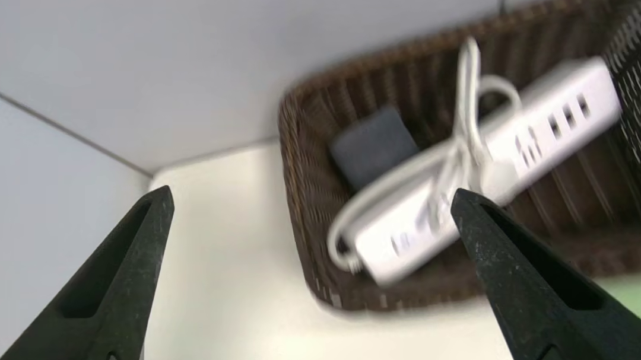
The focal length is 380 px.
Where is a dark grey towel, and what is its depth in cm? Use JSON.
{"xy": [371, 143], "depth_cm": 32.0}
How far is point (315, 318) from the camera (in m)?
0.375
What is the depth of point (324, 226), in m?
0.307
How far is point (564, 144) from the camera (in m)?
0.295
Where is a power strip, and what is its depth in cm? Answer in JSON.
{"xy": [500, 167], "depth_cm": 28.1}
